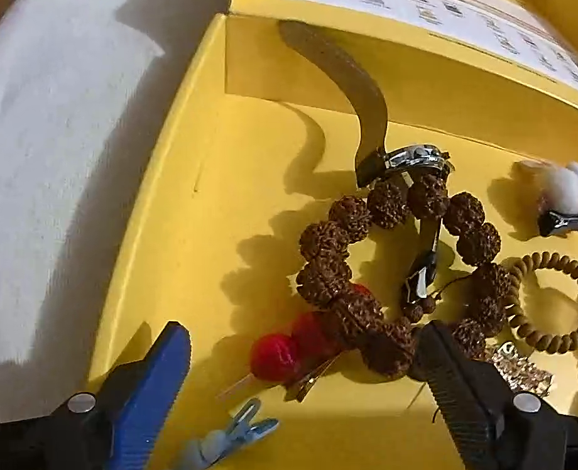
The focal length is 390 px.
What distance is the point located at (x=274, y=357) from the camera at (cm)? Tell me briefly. Approximately 13.3 cm.
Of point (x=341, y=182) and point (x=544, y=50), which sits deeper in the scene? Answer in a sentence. The farther one is point (x=544, y=50).
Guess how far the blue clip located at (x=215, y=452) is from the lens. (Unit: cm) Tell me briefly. 11.9 cm from the camera.
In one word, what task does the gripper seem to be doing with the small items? Picking
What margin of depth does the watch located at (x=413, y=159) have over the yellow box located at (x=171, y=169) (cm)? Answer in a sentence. The gap is 2.3 cm.
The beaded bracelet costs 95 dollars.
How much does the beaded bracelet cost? 95 dollars
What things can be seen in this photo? A yellow box holds a brown bead bracelet, a strap-like watch, red balls, a blue clip, a tan coil tie and some small shiny items.
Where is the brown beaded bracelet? The brown beaded bracelet is in the yellow box.
